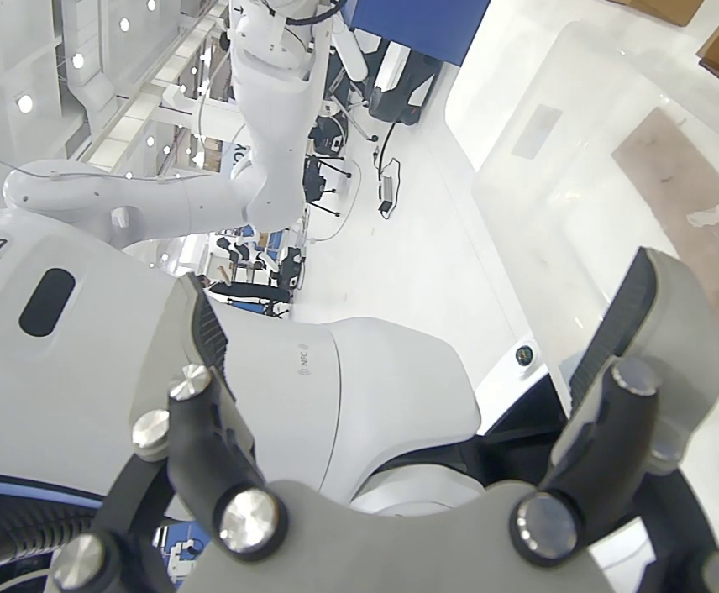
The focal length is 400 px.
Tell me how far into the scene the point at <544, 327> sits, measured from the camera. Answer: 33.0 centimeters
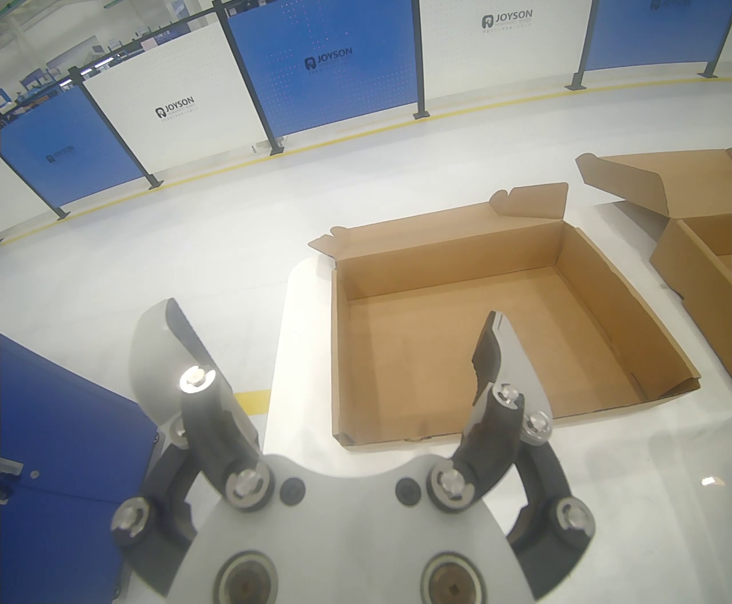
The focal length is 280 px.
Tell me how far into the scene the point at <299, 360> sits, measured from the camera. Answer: 37.1 centimeters
